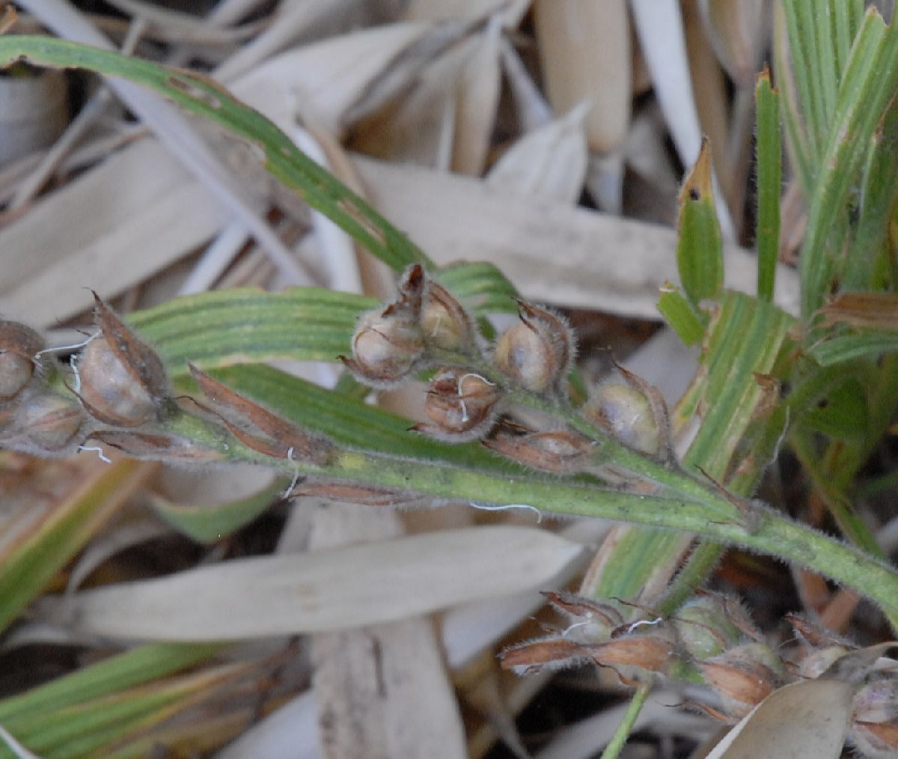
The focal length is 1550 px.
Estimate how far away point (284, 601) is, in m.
0.243
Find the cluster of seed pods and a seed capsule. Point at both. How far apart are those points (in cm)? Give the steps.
Cluster of seed pods: pixel (495, 378), depth ≈ 16.6 cm
Seed capsule: pixel (121, 376), depth ≈ 16.2 cm
Difference across the image ≈ 3.9 cm
Depth difference = 16.6 - 16.2 = 0.4 cm
Distance = √(difference across the image² + depth difference²) = √(3.9² + 0.4²) = 3.9 cm
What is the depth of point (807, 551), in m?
0.167
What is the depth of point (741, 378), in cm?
21.2
